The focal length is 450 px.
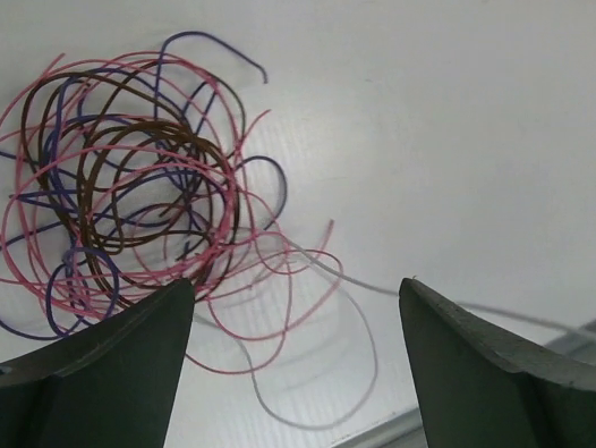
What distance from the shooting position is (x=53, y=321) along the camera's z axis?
0.217 m

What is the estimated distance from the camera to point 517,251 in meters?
0.322

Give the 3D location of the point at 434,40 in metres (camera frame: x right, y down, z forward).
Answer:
(0.083, -0.112, 0.272)

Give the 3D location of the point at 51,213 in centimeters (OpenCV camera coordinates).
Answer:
(-11.8, -0.5, 21.2)

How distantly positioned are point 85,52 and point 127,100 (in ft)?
0.089

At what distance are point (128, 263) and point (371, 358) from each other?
0.538 feet

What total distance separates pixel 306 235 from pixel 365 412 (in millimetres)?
131

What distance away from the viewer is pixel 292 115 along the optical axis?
0.812ft

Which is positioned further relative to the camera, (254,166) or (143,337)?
(254,166)

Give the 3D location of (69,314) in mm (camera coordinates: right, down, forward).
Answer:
(-115, 46, 222)

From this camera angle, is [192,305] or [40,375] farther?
[192,305]

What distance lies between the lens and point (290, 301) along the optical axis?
0.263m

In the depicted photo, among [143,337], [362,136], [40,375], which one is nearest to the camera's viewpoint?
[40,375]

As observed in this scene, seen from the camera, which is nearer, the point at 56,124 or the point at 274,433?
the point at 56,124

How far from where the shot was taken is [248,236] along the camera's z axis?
248 millimetres

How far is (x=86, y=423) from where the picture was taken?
2.98 inches

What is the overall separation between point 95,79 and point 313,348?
0.190m

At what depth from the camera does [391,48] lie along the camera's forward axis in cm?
26.3

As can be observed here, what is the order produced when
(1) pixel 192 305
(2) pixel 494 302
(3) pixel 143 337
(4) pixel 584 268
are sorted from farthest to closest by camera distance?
(4) pixel 584 268 → (2) pixel 494 302 → (1) pixel 192 305 → (3) pixel 143 337

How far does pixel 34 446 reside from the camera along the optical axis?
0.061 meters

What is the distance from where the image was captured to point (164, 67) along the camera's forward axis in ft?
0.727

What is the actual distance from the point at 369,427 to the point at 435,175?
0.175m

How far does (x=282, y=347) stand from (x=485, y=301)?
15.5cm
